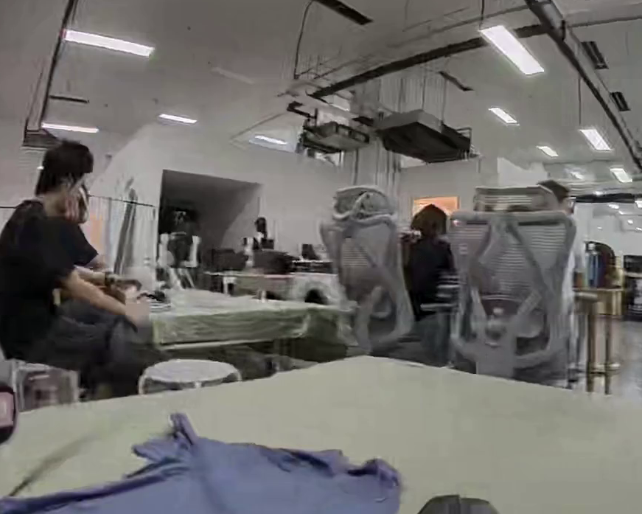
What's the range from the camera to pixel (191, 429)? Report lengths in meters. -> 0.698 m from the camera.
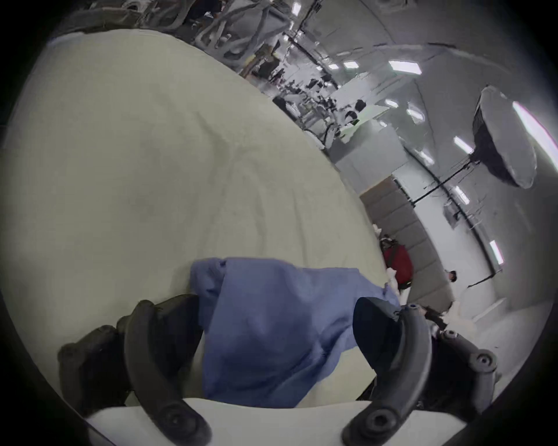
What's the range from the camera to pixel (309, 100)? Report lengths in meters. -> 3.029 m from the camera.
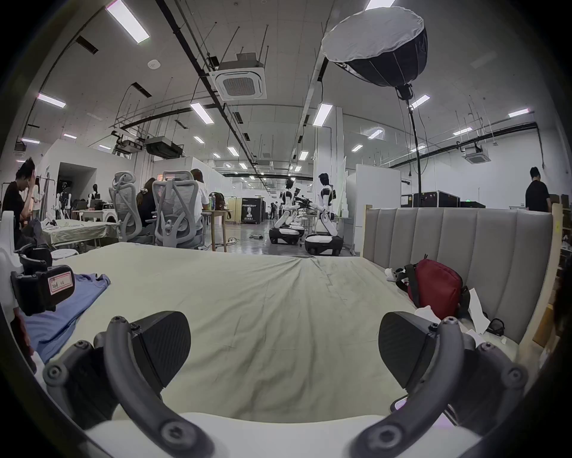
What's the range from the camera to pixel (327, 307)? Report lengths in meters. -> 0.490 m from the camera.
